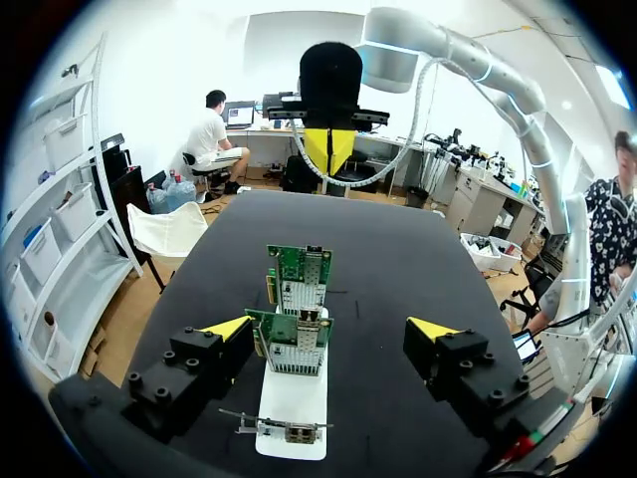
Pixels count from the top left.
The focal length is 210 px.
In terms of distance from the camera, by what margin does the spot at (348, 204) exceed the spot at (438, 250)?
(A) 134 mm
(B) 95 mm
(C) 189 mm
A
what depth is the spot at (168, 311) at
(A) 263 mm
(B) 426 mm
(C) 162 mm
A
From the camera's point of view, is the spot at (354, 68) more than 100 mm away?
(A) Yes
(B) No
A
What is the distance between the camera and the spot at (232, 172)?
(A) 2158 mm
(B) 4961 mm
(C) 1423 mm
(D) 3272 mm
A
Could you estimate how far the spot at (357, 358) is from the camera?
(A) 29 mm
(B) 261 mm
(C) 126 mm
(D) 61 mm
B
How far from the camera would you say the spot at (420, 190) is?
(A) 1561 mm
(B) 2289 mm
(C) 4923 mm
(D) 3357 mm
B
